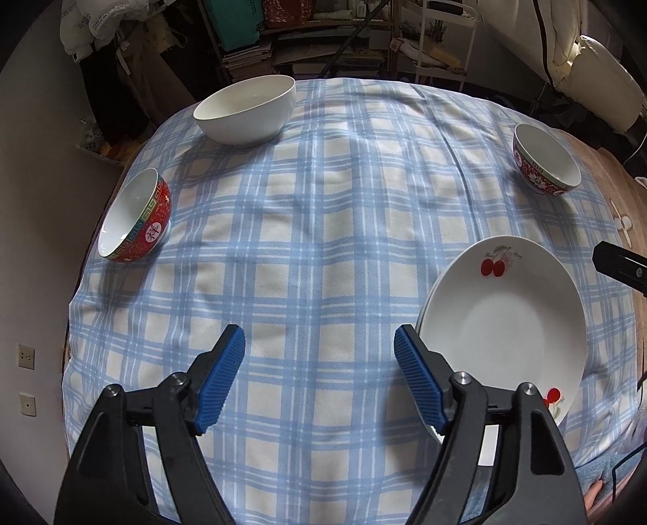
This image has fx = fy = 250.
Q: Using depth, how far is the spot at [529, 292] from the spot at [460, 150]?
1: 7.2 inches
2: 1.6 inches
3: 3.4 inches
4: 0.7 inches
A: 1
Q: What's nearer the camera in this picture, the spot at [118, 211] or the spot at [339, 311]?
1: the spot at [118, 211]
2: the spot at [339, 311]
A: 2
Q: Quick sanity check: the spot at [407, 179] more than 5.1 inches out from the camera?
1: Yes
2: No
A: 1
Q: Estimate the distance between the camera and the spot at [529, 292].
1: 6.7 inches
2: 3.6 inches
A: 1
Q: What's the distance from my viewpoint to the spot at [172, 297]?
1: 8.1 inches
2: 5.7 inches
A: 1
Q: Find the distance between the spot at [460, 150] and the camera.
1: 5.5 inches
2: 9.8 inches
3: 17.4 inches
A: 2
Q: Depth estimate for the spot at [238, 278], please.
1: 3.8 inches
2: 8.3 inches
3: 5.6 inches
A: 2
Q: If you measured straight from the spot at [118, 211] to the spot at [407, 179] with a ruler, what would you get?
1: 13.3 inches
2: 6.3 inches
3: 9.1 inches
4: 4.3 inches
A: 1
